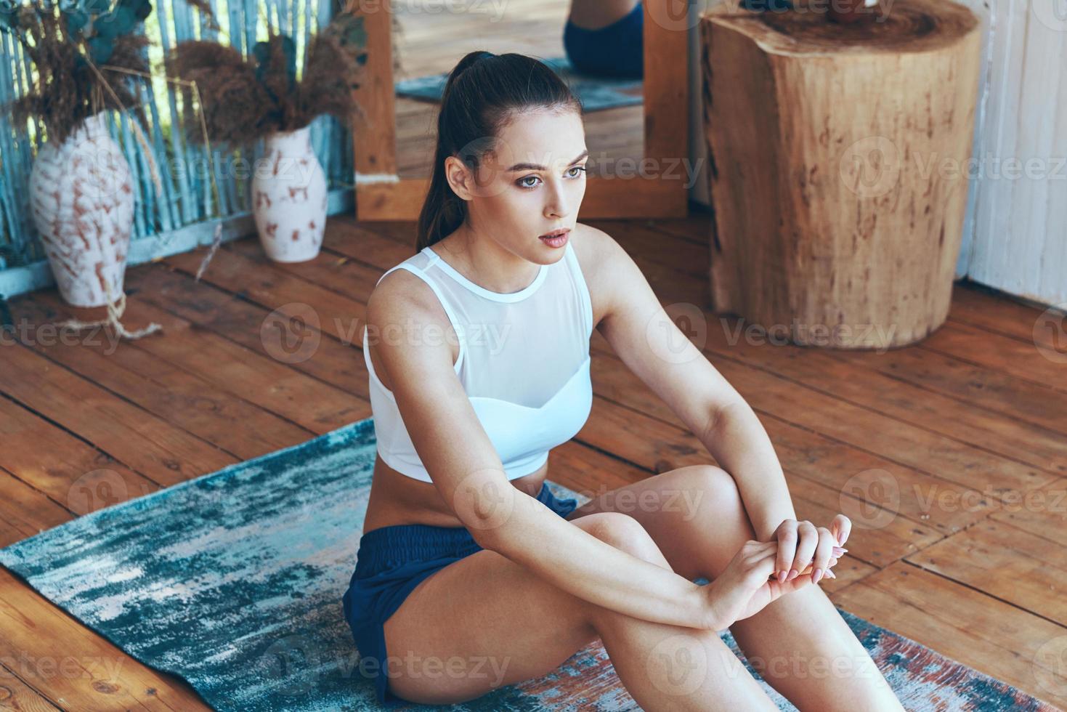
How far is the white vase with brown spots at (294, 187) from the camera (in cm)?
355.1
